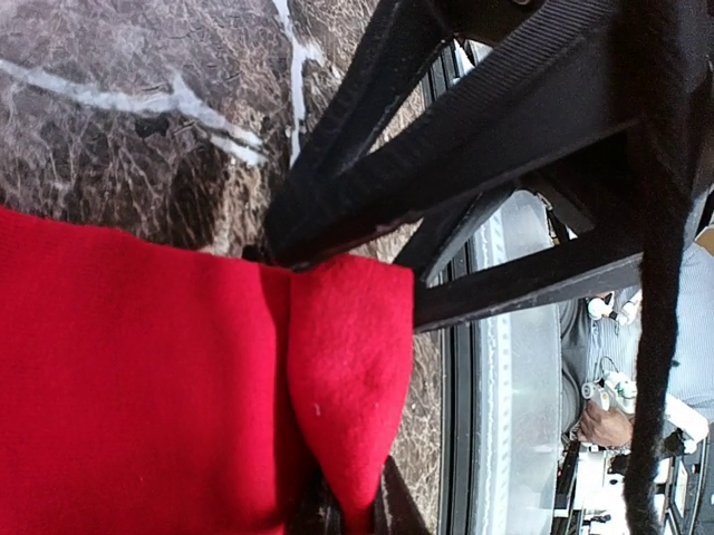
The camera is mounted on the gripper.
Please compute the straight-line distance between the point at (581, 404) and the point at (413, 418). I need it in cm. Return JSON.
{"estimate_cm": 83.6}

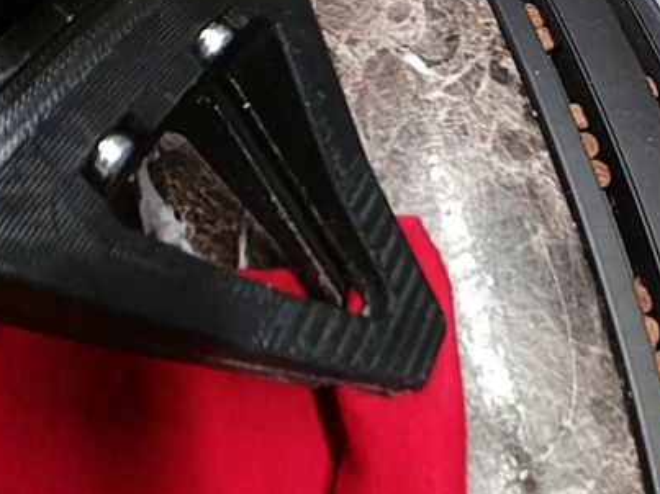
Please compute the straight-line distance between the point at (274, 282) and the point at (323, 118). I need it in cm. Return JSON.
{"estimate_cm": 3.7}

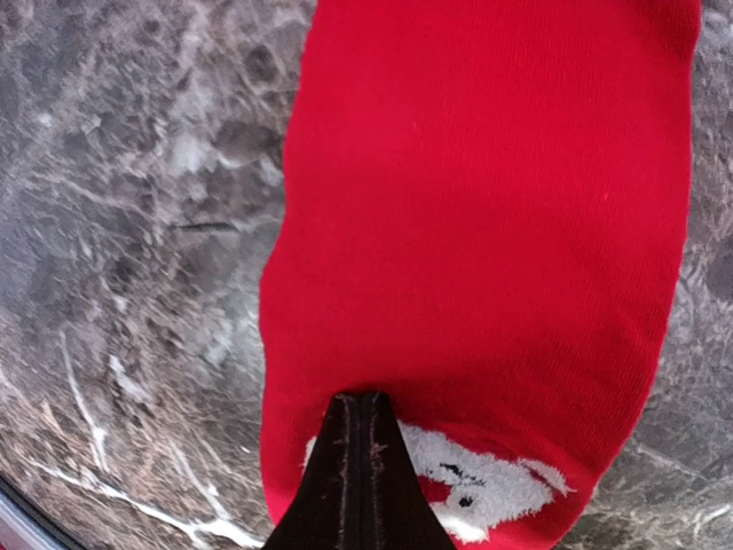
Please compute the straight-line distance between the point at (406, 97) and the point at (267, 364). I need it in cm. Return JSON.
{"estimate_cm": 6.9}

